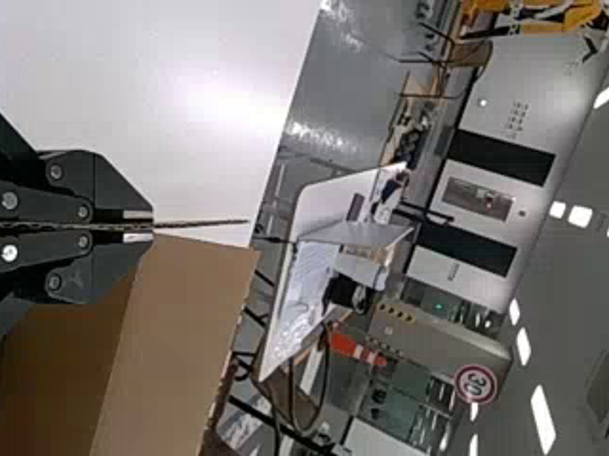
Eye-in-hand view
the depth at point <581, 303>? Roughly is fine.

~4.93 meters

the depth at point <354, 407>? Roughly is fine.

~10.41 meters

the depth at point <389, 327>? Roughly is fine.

~7.93 meters

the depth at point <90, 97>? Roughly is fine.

~0.31 meters

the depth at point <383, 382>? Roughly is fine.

~10.44 meters

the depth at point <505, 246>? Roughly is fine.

~9.18 meters

